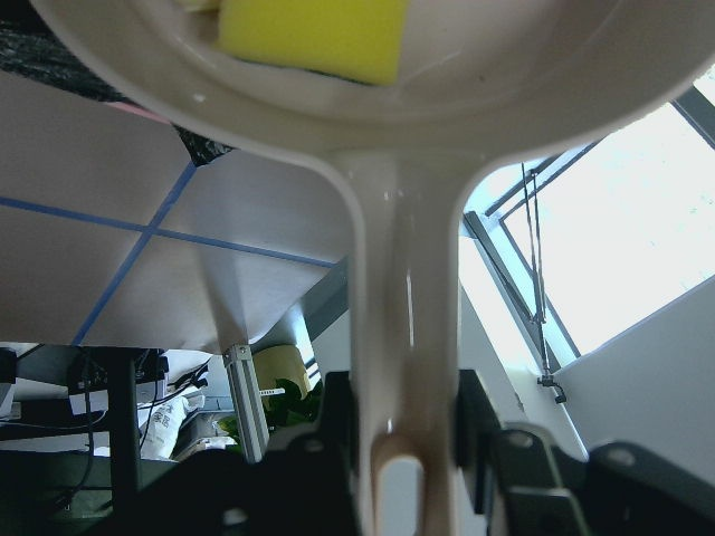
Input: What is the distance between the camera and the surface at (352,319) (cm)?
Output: About 15.5 cm.
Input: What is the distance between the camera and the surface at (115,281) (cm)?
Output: About 56.7 cm.
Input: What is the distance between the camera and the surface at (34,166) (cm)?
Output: About 41.8 cm.
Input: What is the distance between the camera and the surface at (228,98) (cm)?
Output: About 18.1 cm.
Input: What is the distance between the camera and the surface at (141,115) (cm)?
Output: About 40.0 cm.
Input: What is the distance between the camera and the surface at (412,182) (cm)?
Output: About 16.1 cm.
